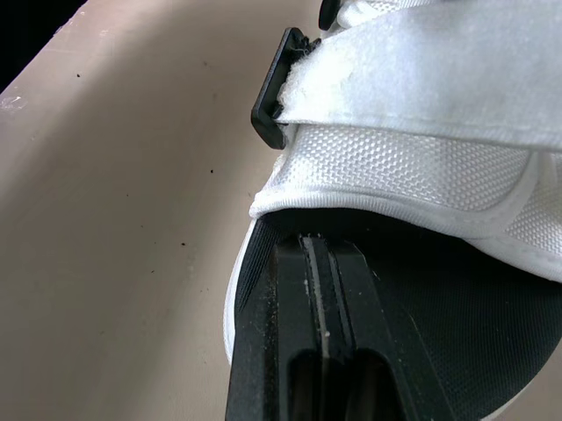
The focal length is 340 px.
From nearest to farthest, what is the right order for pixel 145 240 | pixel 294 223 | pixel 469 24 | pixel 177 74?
1. pixel 469 24
2. pixel 294 223
3. pixel 145 240
4. pixel 177 74

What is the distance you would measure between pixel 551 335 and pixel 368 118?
0.081m

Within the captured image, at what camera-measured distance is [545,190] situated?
0.095m

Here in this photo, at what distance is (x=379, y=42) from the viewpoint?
77 millimetres

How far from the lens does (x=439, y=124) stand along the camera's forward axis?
2.69 inches

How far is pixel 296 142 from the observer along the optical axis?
9.6 centimetres

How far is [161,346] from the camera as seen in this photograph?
104 mm

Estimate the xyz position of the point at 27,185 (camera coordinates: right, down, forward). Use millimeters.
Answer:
(-98, -10, 130)

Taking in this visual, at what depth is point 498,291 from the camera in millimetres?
94

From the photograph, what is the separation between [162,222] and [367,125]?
0.083m

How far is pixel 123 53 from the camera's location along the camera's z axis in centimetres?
17.5

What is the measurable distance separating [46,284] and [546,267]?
0.152 meters

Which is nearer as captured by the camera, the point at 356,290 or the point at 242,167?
the point at 356,290

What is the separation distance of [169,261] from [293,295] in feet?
0.226

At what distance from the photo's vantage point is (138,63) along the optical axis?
17.2cm

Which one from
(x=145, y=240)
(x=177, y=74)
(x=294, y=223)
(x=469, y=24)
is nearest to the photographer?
(x=469, y=24)

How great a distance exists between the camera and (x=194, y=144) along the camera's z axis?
0.480ft

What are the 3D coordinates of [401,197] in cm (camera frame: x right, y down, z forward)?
(3.0, -0.3, 8.3)

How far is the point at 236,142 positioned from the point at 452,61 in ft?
0.327

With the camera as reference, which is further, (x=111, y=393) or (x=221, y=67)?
(x=221, y=67)

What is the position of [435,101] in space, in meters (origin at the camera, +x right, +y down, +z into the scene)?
(0.031, -0.022, 0.068)

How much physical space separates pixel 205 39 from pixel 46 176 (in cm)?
11.0
